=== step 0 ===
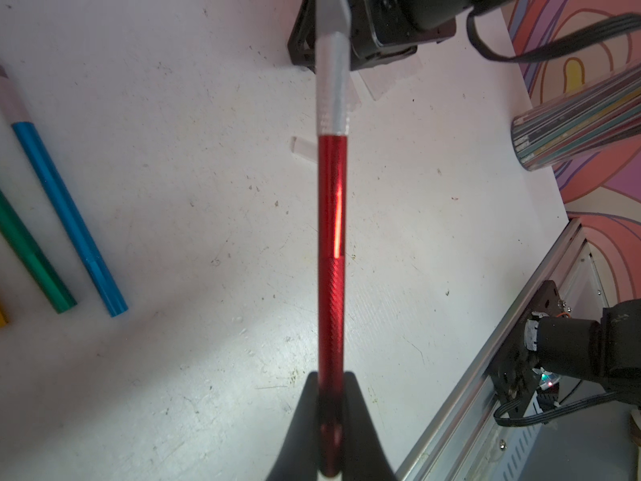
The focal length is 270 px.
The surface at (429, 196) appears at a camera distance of 0.27 m.
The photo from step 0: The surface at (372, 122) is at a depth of 0.24 m.
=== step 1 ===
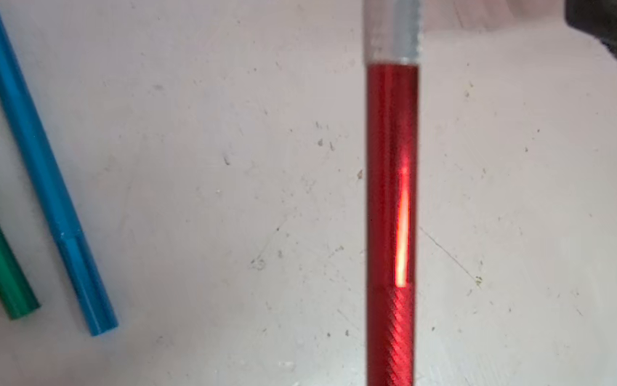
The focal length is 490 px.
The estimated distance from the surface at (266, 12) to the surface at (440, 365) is 0.15 m.
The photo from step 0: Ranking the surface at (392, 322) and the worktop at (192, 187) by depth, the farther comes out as the surface at (392, 322).
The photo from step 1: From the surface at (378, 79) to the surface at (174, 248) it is 0.12 m.
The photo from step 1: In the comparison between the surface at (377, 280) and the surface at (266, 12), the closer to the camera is the surface at (377, 280).
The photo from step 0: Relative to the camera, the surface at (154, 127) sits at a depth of 0.16 m.
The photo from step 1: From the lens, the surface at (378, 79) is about 0.06 m away.
